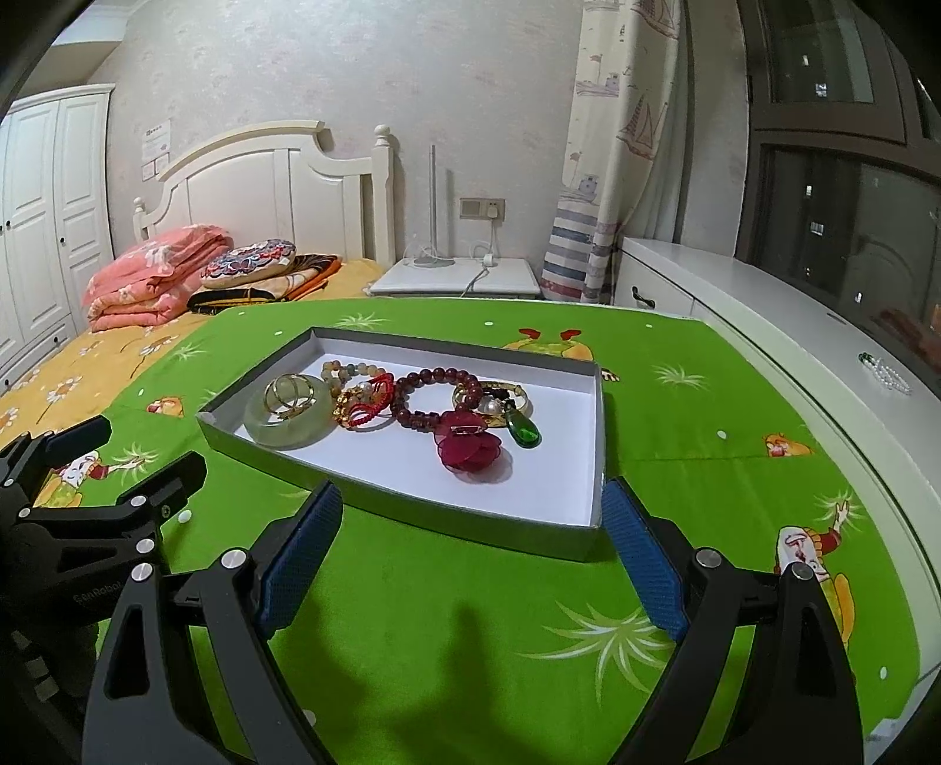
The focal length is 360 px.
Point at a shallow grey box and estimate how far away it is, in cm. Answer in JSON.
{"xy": [406, 515], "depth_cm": 19.4}
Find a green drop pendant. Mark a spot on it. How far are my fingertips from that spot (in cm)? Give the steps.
Where the fingertips would meet: pixel (476, 488), depth ≈ 12.9 cm
Green drop pendant: pixel (524, 433), depth ≈ 25.6 cm
Forward = object depth - fingertip depth = 25.6 - 12.9 = 12.7 cm
Right of the fingertips ≈ 3.5 cm
Down from the fingertips ≈ -0.5 cm
Total distance = sqrt(forward^2 + right^2 + down^2) = sqrt(12.7^2 + 3.5^2 + (-0.5)^2) = 13.2 cm
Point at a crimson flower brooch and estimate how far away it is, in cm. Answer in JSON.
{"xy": [471, 451], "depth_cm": 22.7}
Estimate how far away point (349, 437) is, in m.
0.26
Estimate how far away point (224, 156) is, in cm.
109.2
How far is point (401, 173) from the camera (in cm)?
123.1
